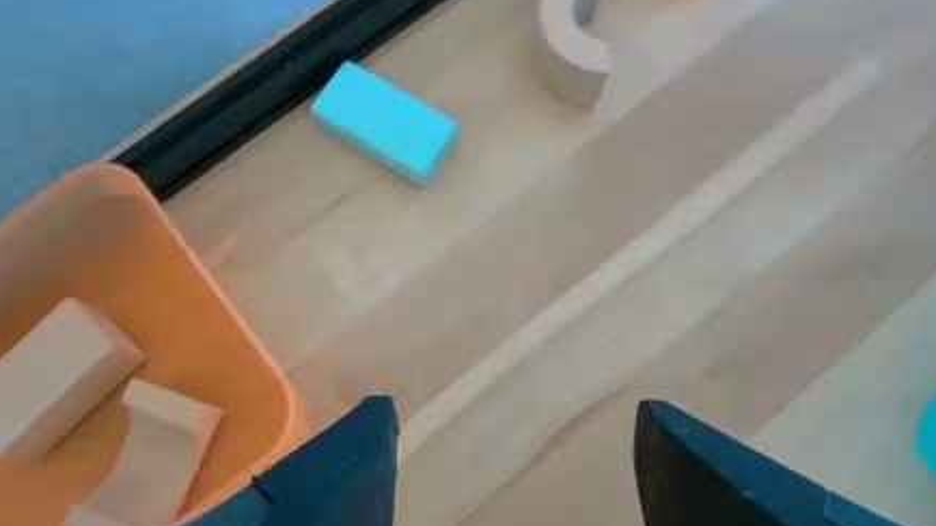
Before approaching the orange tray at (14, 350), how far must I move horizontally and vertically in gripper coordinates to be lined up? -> Left by 18.2 cm, down by 5.1 cm.
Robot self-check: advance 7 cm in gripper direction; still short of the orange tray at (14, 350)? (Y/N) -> Y.
